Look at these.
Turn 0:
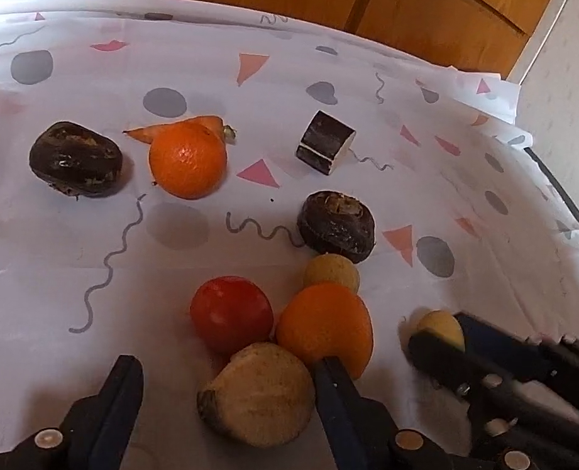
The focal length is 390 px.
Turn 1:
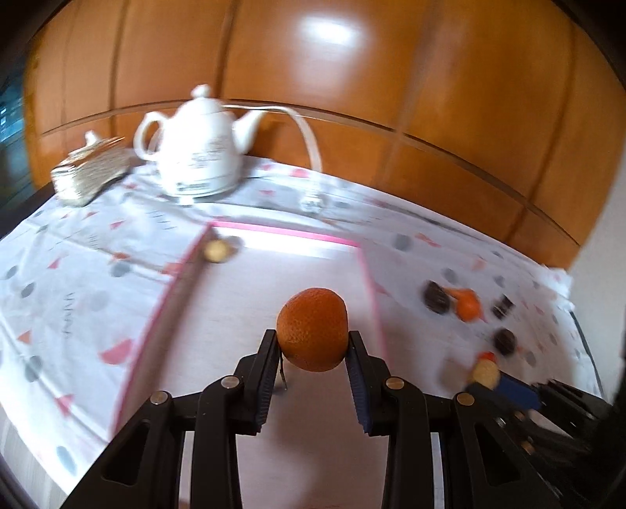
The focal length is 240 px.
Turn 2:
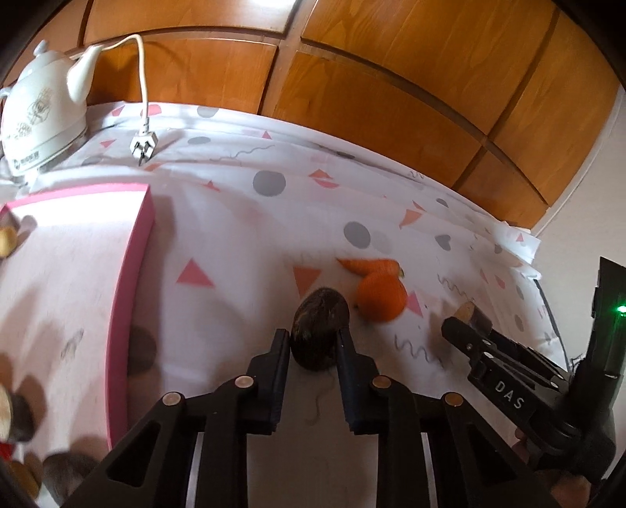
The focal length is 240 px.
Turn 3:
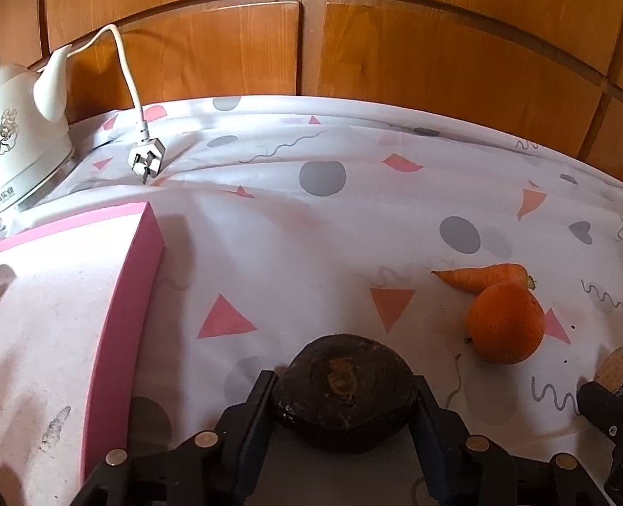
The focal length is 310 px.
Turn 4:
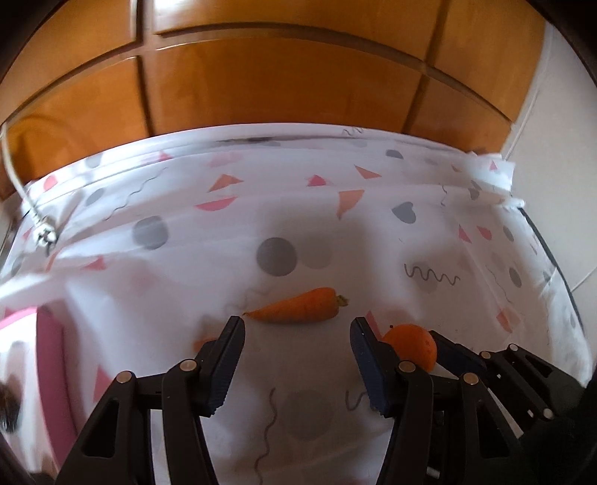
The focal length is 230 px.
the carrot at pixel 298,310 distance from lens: 5 inches
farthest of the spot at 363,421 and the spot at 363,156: The spot at 363,156
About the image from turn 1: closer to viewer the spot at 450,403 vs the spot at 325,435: The spot at 450,403
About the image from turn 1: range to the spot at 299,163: 18 inches
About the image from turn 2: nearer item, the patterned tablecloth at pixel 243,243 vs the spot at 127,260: The spot at 127,260
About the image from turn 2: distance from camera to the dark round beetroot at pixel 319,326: 5 inches
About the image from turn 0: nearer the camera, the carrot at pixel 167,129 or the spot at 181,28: The carrot at pixel 167,129
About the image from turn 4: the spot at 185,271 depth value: 6 inches
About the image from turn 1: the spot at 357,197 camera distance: 18 inches
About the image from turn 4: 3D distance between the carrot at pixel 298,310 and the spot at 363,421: 3 inches
